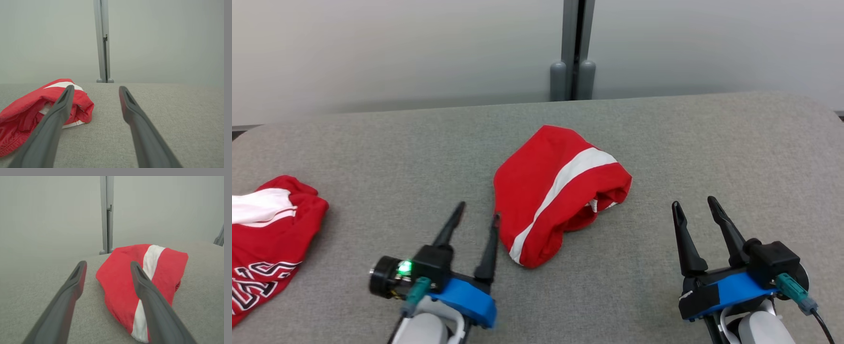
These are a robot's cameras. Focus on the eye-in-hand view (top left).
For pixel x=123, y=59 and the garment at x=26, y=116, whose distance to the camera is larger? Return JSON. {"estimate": "pixel x=123, y=59"}
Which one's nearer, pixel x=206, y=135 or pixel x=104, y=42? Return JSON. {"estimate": "pixel x=206, y=135"}
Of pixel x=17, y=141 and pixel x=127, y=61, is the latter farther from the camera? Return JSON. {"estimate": true}
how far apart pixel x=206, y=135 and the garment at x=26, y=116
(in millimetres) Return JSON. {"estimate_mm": 320}
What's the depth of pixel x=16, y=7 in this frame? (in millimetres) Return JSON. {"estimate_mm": 532}
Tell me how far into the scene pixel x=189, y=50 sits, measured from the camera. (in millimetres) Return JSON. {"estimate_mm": 594}
